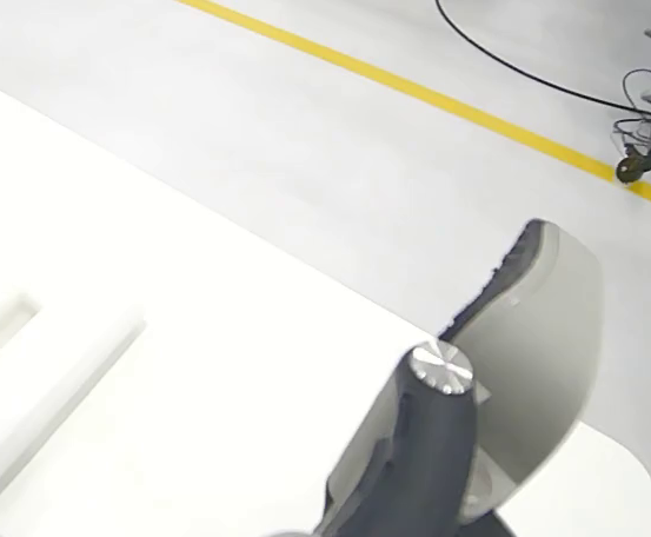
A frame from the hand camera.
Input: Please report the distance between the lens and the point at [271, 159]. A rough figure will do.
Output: 1.5 meters
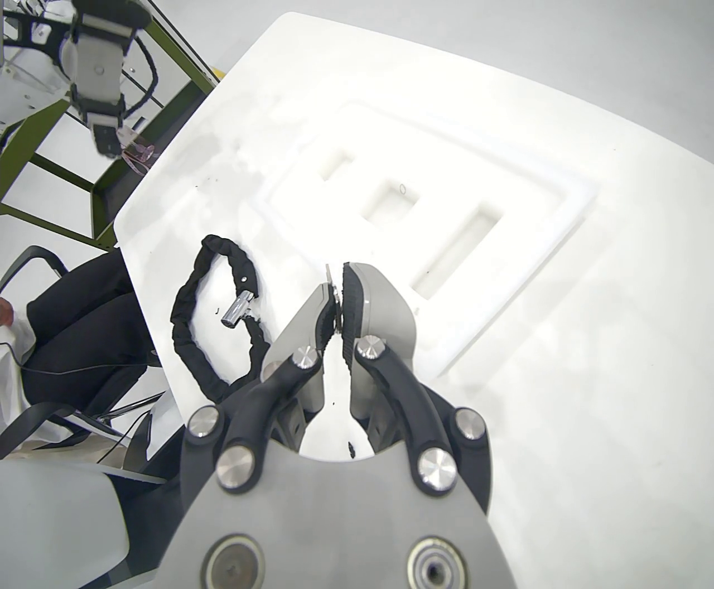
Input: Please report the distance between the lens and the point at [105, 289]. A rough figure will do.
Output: 0.7 meters
